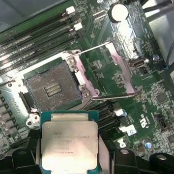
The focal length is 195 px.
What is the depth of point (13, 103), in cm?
25.1
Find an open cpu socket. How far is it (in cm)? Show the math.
Pixel: (52, 88)
Endpoints: (34, 99), (74, 80)
Apparent size = √((74 − 34)² + (99 − 80)²) = 44 px
Real size ≈ 5.6 cm
Distance from the camera = focal length × real size ÷ apparent size = 195 × 5.6 ÷ 44 = 24.8 cm
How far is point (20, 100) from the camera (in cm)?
25.0
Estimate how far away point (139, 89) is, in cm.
25.2
